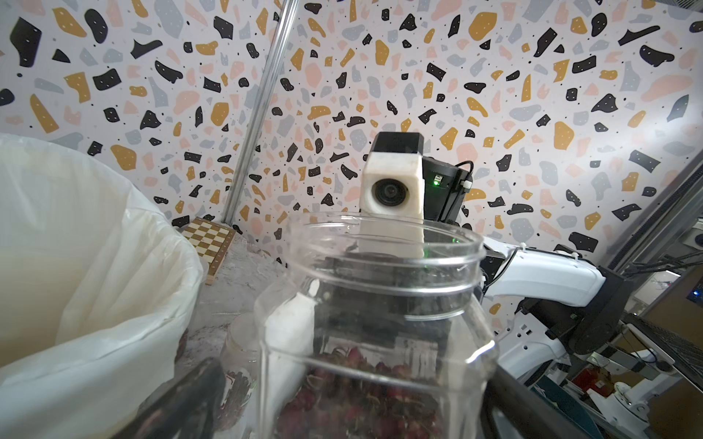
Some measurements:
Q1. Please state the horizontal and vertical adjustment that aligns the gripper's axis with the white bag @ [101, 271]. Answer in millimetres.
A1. left 230 millimetres, then down 50 millimetres

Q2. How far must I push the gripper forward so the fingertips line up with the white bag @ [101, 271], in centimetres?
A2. 13 centimetres

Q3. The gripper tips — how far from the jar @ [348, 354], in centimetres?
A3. 3 centimetres

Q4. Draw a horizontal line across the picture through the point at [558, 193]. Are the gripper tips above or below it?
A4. below

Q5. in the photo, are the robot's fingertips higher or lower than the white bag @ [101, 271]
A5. lower

